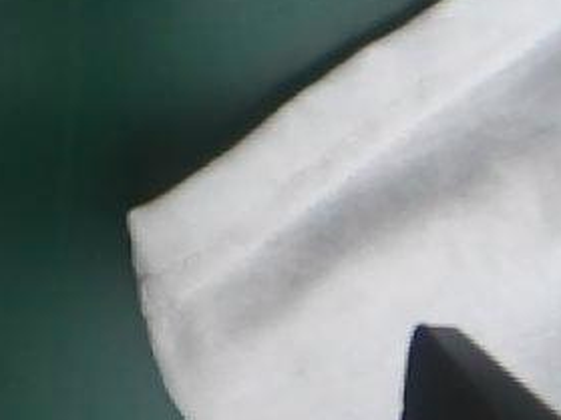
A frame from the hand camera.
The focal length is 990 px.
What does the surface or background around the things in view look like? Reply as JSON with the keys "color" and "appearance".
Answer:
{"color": "dark teal-green", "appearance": "plain and smooth"}
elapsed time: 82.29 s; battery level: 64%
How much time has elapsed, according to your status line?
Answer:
82.29 s
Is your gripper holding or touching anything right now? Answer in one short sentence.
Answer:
I can't tell for sure, but nothing is clearly gripped in this view.
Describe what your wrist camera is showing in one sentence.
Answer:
A close, slightly blurry view shows the corner of a piece of white cloth with a hemmed edge, against a dark green background, with a dark pointed shape at the bottom.
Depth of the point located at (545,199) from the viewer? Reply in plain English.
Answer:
The camera is 19.0 cm from the point located at (545,199).
